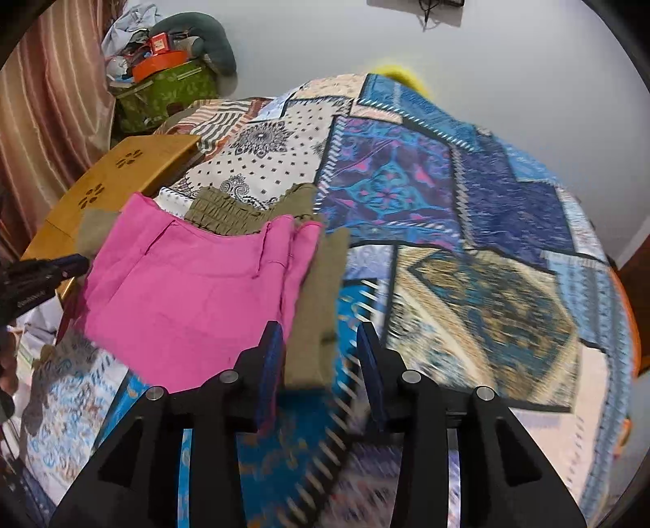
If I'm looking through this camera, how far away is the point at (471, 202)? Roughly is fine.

roughly 12 inches

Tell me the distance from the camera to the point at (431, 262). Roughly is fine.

roughly 7 inches

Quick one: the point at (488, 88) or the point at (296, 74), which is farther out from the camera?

the point at (296, 74)

